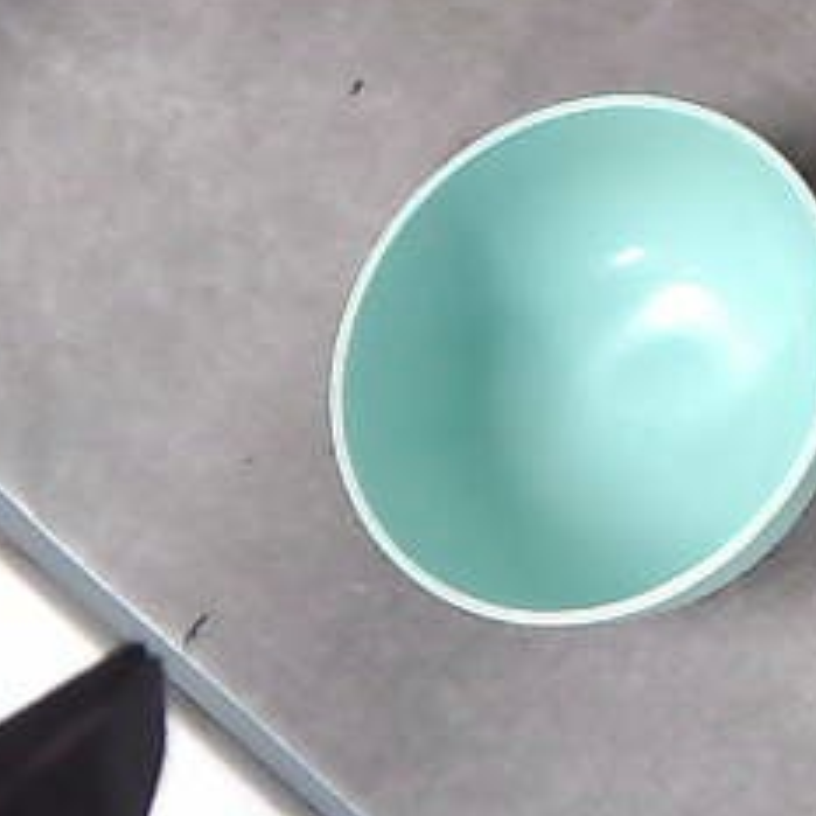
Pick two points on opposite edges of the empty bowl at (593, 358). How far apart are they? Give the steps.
Real size ≈ 12.0 cm
Edge pixels: (588, 99), (588, 621)
Apparent size = 621 - 99 = 522 px
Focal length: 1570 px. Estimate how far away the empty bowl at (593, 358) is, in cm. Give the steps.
Depth = focal length * real size / apparent size = 1570 * 12.0 / 522 = 36.1 cm
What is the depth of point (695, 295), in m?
0.388
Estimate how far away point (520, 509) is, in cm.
37.0
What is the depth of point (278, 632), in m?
0.405
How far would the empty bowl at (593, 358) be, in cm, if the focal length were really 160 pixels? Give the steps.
Depth = focal length * real size / apparent size = 160 * 12.0 / 522 = 3.7 cm
